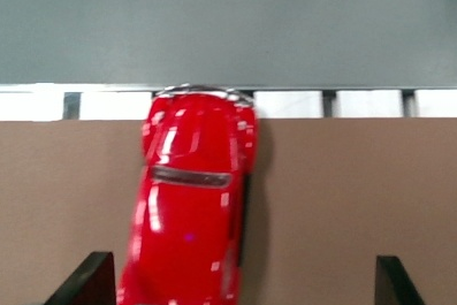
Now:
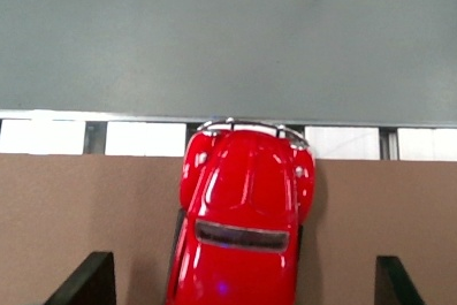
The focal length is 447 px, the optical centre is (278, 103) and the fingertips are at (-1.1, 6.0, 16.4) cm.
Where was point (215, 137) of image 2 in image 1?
[172, 99]
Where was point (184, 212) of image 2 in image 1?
[144, 161]
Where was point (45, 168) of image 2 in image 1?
[29, 132]
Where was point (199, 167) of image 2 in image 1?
[157, 124]
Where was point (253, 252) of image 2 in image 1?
[199, 188]
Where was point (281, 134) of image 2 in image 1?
[231, 96]
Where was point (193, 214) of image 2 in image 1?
[151, 161]
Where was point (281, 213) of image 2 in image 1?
[225, 159]
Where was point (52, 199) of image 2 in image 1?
[36, 158]
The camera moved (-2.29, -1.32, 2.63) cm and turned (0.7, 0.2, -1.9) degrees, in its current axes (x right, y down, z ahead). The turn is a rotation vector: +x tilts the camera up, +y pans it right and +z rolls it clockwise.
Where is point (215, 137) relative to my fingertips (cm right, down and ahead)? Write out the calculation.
Match in image 1: (172, 99)
Lens distortion: small
Corrected for the turn = (172, 99) rotated by (-0.7, -0.2, 1.9) degrees = (170, 101)
Disparity in x = 170 - 215 = -45 px
Pixels from centre = 170 - 278 = -108 px
Depth = (focal length · move right - pixels from centre · move ahead) / disparity = (447 · (-2.29) - (-108) · 2.63) / (-45) = (-1023.63 - (-284.04)) / (-45) = -739.59 / (-45) = 16.4 cm
Right of the camera = (x - centre x) · depth / focal length = (215 - 278) · 16.4 / 447 = -2.3 cm
Down from the camera = (y - centre y) · depth / focal length = (137 - 103) · 16.4 / 447 = 1.2 cm
Offset = (right, down, depth) - fingertips = (-2.3, 1.2, 16.4) - (-1.1, 6.0, 16.4) = (-1.2, -4.8, 0.0) cm
Between the fingers? no
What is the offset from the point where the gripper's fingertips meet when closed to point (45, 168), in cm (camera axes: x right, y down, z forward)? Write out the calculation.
Match in image 1: (29, 132)
Lens distortion: small
Corrected for the turn = (29, 132) rotated by (-0.7, -0.2, 1.9) degrees = (26, 129)
Disparity in y = 129 - 168 = -39 px
Pixels from centre = 129 - 103 = 26 px
Depth = (focal length · move down - pixels from centre · move ahead) / disparity = (447 · (-1.32) - 26 · 2.63) / (-39) = (-590.04 - 68.38) / (-39) = -658.42 / (-39) = 16.9 cm
Right of the camera = (x - centre x) · depth / focal length = (45 - 278) · 16.9 / 447 = -8.8 cm
Down from the camera = (y - centre y) · depth / focal length = (168 - 103) · 16.9 / 447 = 2.5 cm
Offset = (right, down, depth) - fingertips = (-8.8, 2.5, 16.9) - (-1.1, 6.0, 16.4) = (-7.7, -3.5, 0.5) cm
Between the fingers? no
